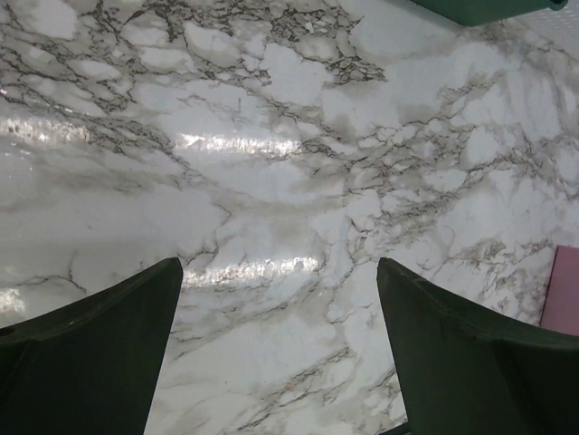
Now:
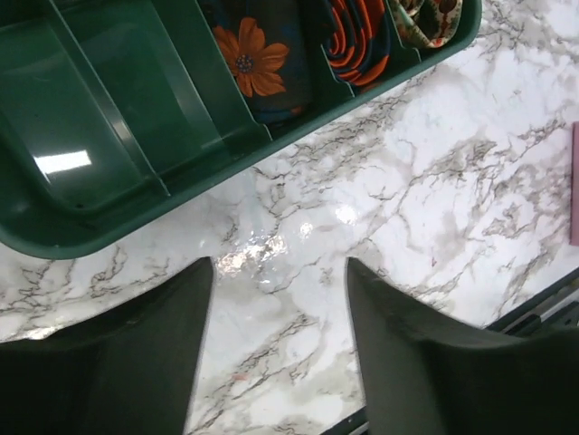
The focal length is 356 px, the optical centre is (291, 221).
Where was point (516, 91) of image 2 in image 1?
[527, 210]
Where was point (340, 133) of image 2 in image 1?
[411, 209]
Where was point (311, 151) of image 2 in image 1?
[389, 218]
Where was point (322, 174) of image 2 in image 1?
[391, 237]
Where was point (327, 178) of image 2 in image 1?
[394, 241]
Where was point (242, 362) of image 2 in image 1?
[295, 376]
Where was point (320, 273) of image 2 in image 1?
[368, 316]
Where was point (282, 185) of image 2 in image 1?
[364, 238]
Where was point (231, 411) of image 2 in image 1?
[274, 417]
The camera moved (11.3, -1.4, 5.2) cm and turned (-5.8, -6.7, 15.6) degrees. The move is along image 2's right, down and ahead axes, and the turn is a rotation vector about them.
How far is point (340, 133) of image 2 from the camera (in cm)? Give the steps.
Same point in image 1: (411, 209)
Lens distortion: small
With the camera's turn undone = (411, 209) rotated by (5.8, 6.7, -15.6) degrees = (448, 132)
Parallax in x = 448 - 340 = 108 px
Pixels from centre = 448 - 291 = 157 px
Depth = (focal length * move right - pixels from centre * move ahead) / parallax = (356 * 11.3 - 157 * 5.2) / 108 = (4022.8 - 816.4) / 108 = 3206.4 / 108 = 29.7 cm
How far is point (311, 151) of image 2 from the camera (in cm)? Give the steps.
Same point in image 1: (389, 218)
Lens distortion: small
With the camera's turn undone = (389, 218) rotated by (5.8, 6.7, -15.6) degrees = (427, 148)
Parallax in x = 427 - 311 = 116 px
Pixels from centre = 427 - 291 = 136 px
Depth = (focal length * move right - pixels from centre * move ahead) / parallax = (356 * 11.3 - 136 * 5.2) / 116 = (4022.8 - 707.2) / 116 = 3315.6 / 116 = 28.6 cm
